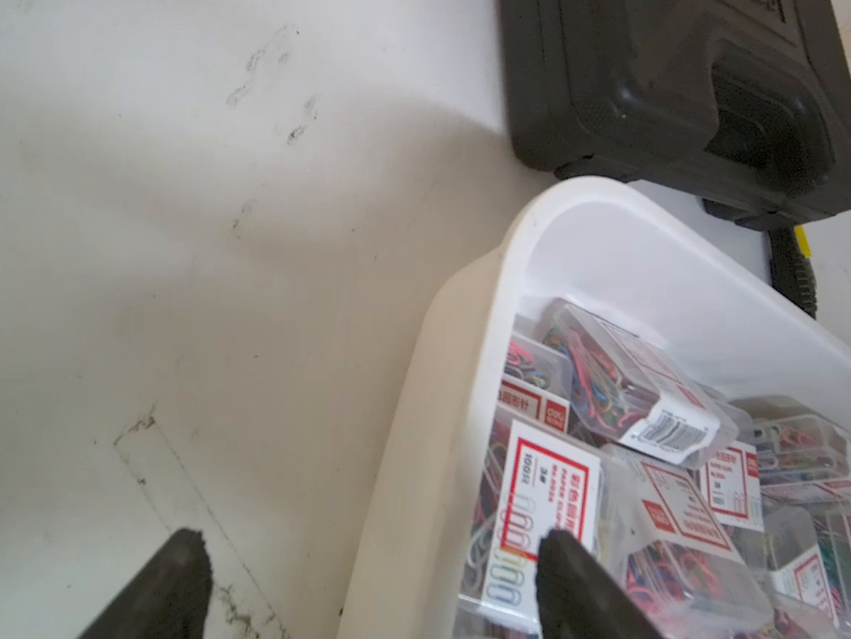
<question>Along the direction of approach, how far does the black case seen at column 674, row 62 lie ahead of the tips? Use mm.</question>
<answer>157 millimeters</answer>
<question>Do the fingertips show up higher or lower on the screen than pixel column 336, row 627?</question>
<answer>Higher</answer>
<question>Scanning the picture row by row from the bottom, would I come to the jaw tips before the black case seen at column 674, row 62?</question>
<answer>Yes</answer>
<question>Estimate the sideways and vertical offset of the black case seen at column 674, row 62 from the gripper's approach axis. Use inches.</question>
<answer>Right by 4.9 inches, up by 2.9 inches</answer>
